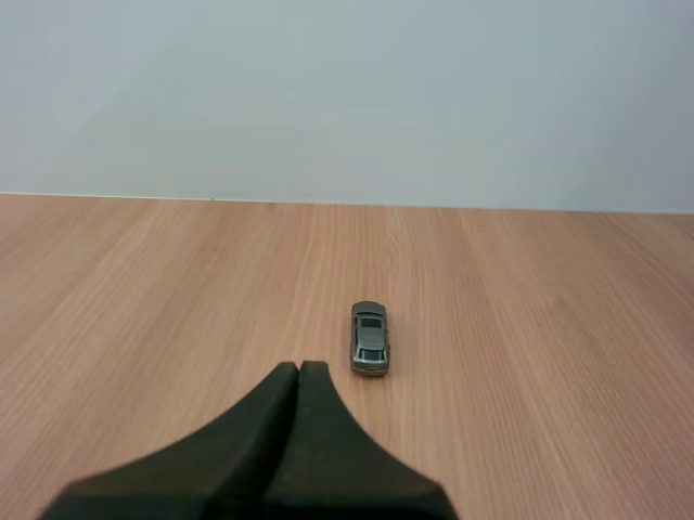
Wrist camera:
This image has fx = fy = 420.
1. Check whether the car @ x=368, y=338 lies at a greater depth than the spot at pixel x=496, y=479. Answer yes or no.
Yes.
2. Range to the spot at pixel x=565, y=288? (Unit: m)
~0.365 metres.
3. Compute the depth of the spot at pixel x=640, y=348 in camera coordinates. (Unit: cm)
~30.9 centimetres.
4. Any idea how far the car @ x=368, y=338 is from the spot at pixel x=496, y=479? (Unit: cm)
~11.1 centimetres.
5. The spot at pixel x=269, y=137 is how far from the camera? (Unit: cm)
~45.0 centimetres.
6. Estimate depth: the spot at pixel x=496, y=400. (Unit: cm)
~26.9 centimetres.
